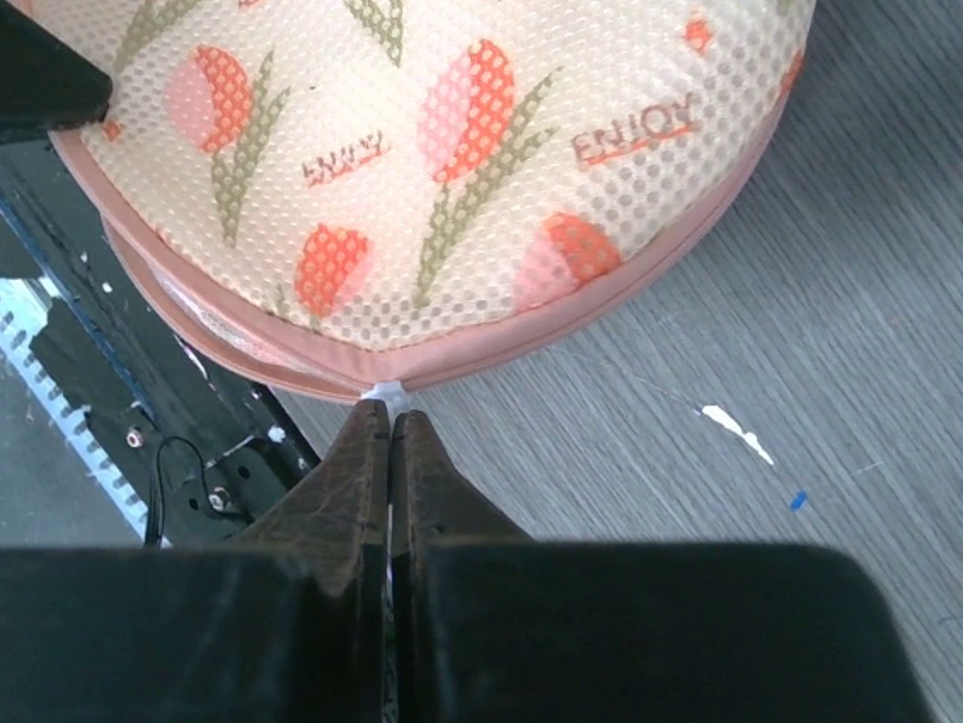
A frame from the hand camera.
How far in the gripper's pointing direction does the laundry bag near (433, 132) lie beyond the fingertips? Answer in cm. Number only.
4.8
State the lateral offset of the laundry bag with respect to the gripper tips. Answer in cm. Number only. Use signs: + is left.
-0.9
